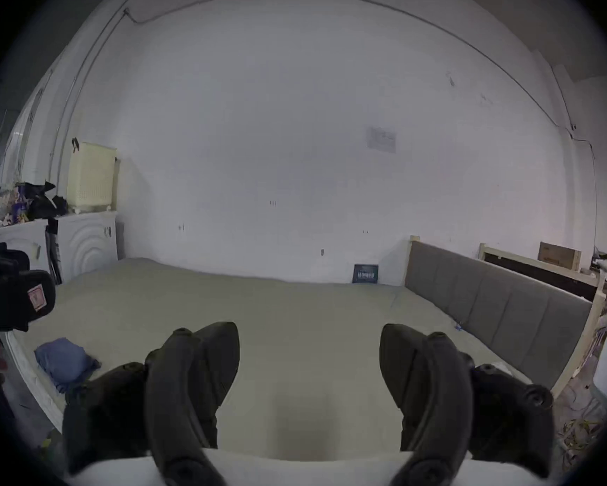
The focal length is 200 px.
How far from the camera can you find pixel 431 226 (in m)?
1.256

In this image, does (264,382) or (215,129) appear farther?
(215,129)

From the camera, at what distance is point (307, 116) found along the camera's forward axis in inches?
44.24

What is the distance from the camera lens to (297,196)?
3.975ft

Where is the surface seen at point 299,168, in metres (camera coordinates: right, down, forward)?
(-0.026, -0.462, 1.183)

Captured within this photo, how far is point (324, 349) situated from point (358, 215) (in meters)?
0.880

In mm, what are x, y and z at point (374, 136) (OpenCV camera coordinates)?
(474, -711, 1155)

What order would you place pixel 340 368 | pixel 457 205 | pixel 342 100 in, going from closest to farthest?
pixel 340 368 → pixel 342 100 → pixel 457 205

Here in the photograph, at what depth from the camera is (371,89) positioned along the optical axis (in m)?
1.088

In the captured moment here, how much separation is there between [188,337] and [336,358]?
591mm

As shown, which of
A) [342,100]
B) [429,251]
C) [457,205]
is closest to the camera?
[429,251]

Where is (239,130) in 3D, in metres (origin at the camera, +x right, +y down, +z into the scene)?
(-0.421, -0.724, 1.127)

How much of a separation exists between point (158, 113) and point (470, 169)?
8.321 feet

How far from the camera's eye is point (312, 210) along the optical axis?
1.228 meters

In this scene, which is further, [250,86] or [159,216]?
[159,216]

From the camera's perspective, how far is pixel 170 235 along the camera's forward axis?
1.223 m

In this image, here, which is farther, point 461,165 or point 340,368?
point 461,165

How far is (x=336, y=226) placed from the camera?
4.098 ft

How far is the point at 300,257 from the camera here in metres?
1.269

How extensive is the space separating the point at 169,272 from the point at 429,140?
6.634ft

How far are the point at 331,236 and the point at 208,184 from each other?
87.2 cm

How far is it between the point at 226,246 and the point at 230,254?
0.059 m

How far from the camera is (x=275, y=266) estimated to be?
1.270m
